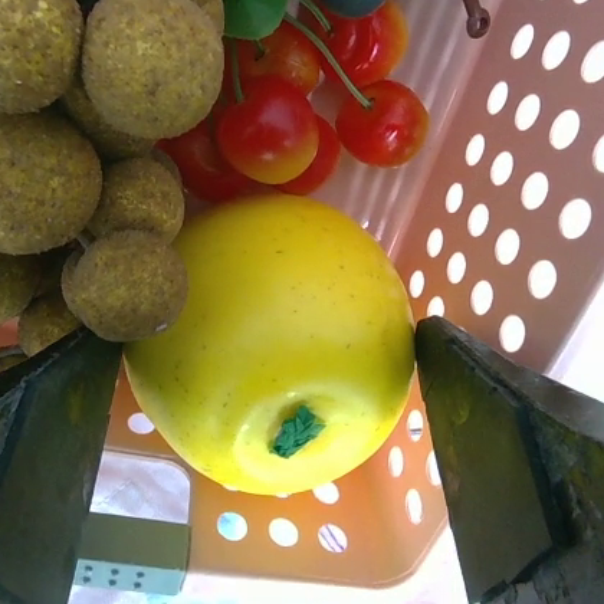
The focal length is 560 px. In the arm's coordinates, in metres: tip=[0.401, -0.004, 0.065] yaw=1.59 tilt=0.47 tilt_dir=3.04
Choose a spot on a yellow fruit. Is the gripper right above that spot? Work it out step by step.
Yellow fruit: at (292, 330)
Going straight down, the gripper lands at: (269, 332)
Gap right in the image ≈ 0.004 m
Gap up in the image ≈ 0.015 m
Image right, in the arm's axes = (cos(yaw), sin(yaw)) = (cos(1.59), sin(1.59)) = (-0.019, 1.000)
Image up, in the arm's axes = (-sin(yaw), cos(yaw)) = (-1.000, -0.019)
Move = gap right · image right + gap up · image up = 0.004 · (-0.019, 1.000) + 0.015 · (-1.000, -0.019) = (-0.015, 0.004) m
Target = tip + move = (0.401, -0.004) + (-0.015, 0.004) = (0.386, 0.000) m
Distance to move = √((-0.015)² + 0.004²) = 0.016 m
Lined up (within 0.02 m)? 0.016 < 0.02, so yes
